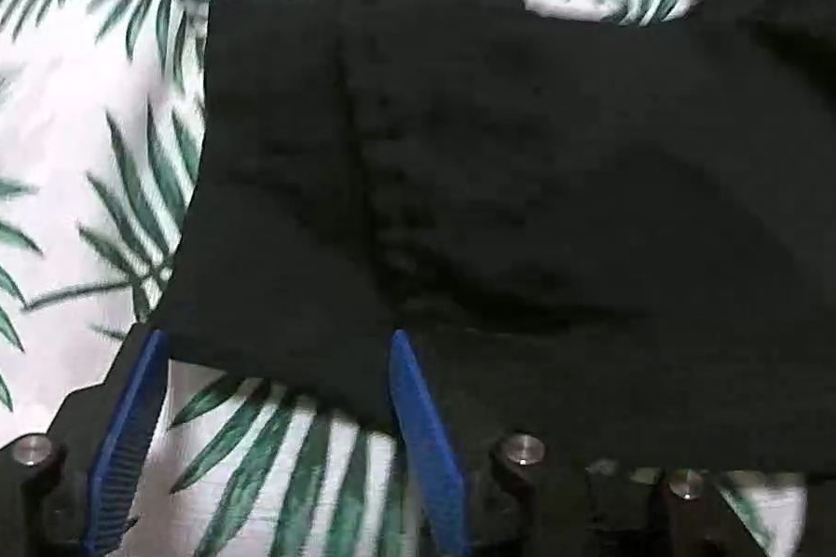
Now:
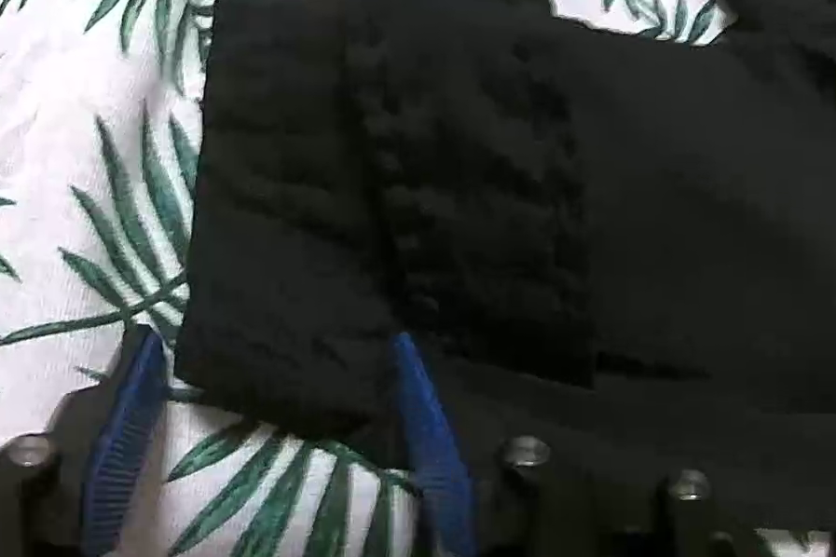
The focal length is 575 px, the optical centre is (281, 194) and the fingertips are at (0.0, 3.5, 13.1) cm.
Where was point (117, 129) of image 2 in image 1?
[125, 124]
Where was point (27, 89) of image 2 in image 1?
[46, 95]
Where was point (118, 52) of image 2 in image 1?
[125, 59]
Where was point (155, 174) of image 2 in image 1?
[159, 162]
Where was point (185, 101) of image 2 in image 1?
[185, 100]
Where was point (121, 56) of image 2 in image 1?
[127, 62]
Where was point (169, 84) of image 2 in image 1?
[170, 85]
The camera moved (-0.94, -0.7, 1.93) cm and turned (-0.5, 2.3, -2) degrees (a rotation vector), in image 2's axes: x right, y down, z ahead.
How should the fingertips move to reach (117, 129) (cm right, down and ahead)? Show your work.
Same point in image 1: (125, 124)
Lens distortion: small
With the camera's turn undone = (125, 124) rotated by (0.5, -2.3, 2) degrees = (102, 112)
Disparity in y = 112 - 129 = -17 px
Pixels from centre = 112 - 194 = -82 px
Depth = (focal length * move down - pixels from centre * move ahead) / disparity = (575 * (-0.7) - (-82) * 1.93) / (-17) = (-402.5 - (-158.26)) / (-17) = -244.24 / (-17) = 14.4 cm
Right of the camera = (x - centre x) * depth / focal length = (117 - 281) * 14.4 / 575 = -4.1 cm
Down from the camera = (y - centre y) * depth / focal length = (129 - 194) * 14.4 / 575 = -1.6 cm
From the fingertips = (right, down, depth) - fingertips = (-4.1, -1.6, 14.4) - (0.0, 3.5, 13.1) = (-4.1, -5.1, 1.3) cm
Would the fingertips close on that exact spot? no
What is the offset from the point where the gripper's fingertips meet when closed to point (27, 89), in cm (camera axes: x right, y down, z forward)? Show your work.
Same point in image 1: (46, 95)
Lens distortion: too large to triangulate
Estimated depth ~ 14.7 cm
Right of the camera ~ -7.1 cm
Down from the camera ~ -2.9 cm
From the fingertips = (right, down, depth) - fingertips = (-7.1, -2.9, 14.7) - (0.0, 3.5, 13.1) = (-7.1, -6.4, 1.6) cm
Would the fingertips close on that exact spot? no
